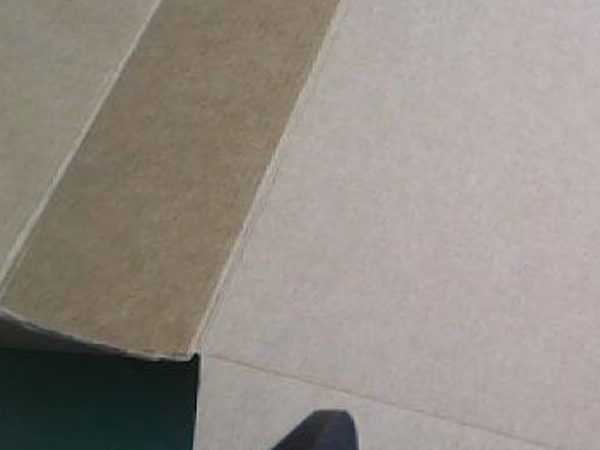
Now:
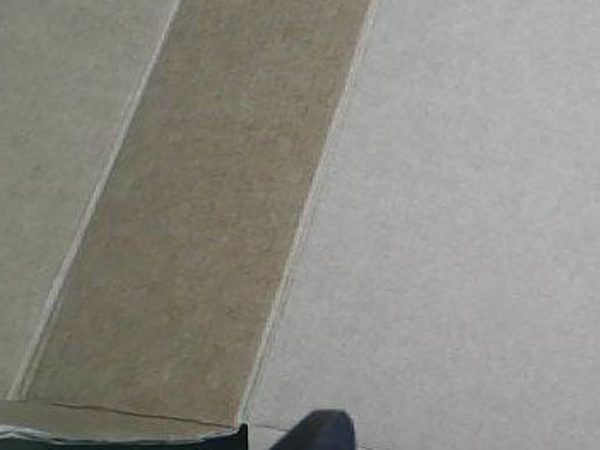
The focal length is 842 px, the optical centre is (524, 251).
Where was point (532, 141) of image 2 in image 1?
[479, 131]
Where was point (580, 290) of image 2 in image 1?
[515, 259]
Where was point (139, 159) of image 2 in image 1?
[112, 125]
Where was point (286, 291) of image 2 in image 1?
[243, 245]
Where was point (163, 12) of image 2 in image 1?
[145, 1]
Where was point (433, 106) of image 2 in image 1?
[390, 97]
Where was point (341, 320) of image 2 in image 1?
[293, 273]
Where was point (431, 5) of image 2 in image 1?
[394, 13]
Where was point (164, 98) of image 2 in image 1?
[141, 73]
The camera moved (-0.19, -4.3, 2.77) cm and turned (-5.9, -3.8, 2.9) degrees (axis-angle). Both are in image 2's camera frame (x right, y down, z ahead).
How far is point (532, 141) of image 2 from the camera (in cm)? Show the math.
Same point in image 1: (479, 131)
Lens distortion: small
Without the rotation = (479, 131) rotated by (5.9, 3.8, -2.9) degrees = (526, 42)
Disparity in y = 42 − 141 = -99 px
Pixels from centre = 42 − 251 = -209 px
Depth = (focal length × move down − pixels from centre × move ahead) ÷ disparity = (842 × (-4.3) − (-209) × 2.77) ÷ (-99) = (-3620.6 − (-578.93)) ÷ (-99) = -3041.67 ÷ (-99) = 30.7 cm
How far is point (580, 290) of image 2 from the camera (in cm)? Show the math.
Same point in image 1: (515, 259)
Lens distortion: small
Without the rotation = (515, 259) rotated by (5.9, 3.8, -2.9) degrees = (569, 171)
Disparity in y = 171 − 290 = -119 px
Pixels from centre = 171 − 251 = -80 px
Depth = (focal length × move down − pixels from centre × move ahead) ÷ disparity = (842 × (-4.3) − (-80) × 2.77) ÷ (-119) = (-3620.6 − (-221.6)) ÷ (-119) = -3399 ÷ (-119) = 28.6 cm
